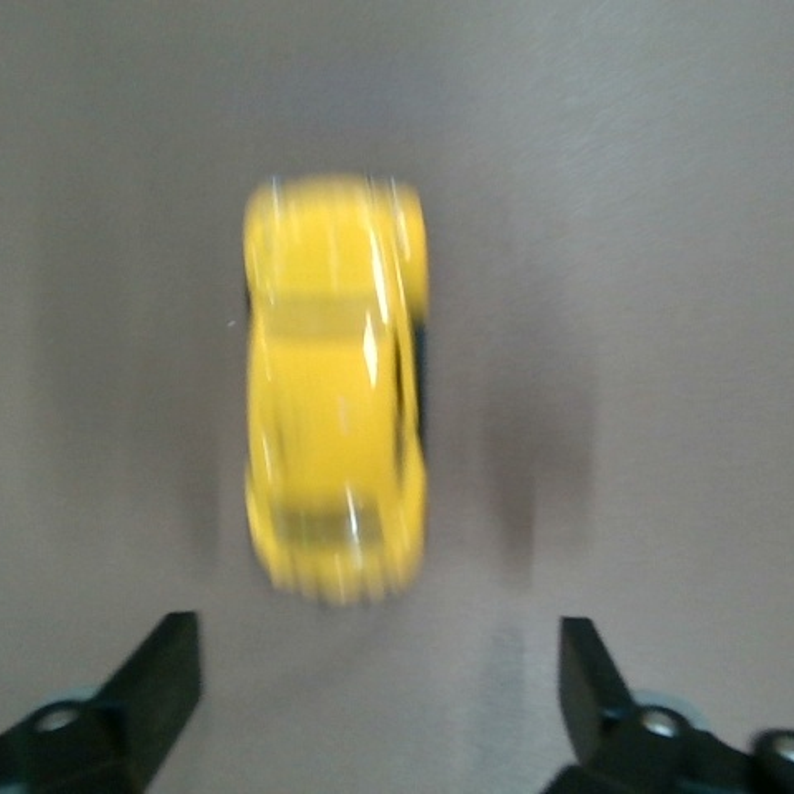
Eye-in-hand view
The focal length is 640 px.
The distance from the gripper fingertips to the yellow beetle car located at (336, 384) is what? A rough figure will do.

Approximately 7 centimeters.

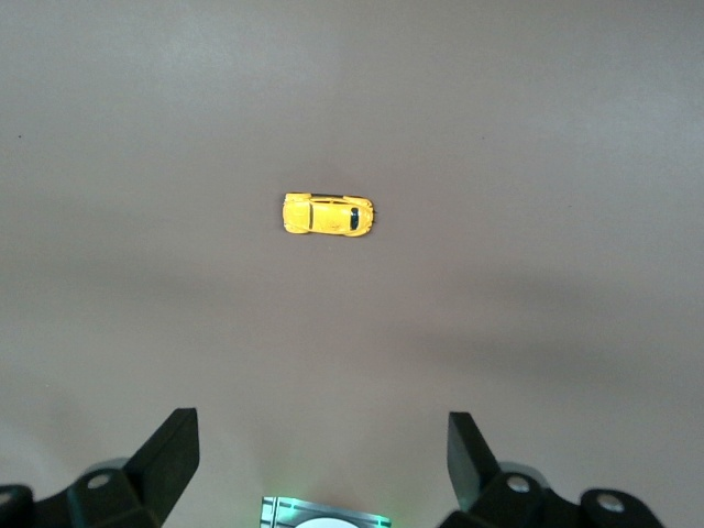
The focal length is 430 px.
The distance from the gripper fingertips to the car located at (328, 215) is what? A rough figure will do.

Approximately 34 centimeters.

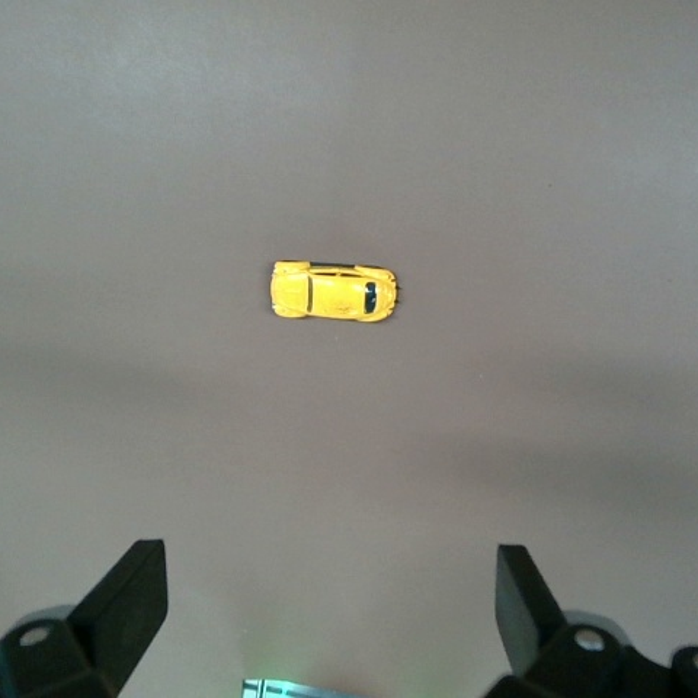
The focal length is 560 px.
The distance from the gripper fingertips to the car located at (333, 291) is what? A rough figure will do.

Approximately 31 centimeters.

